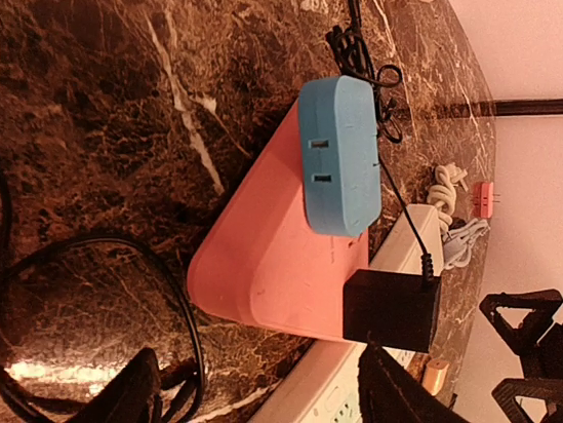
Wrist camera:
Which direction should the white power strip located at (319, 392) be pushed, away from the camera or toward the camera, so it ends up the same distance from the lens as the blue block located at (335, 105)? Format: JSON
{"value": "toward the camera"}
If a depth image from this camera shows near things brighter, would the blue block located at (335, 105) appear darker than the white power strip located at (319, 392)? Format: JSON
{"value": "no"}
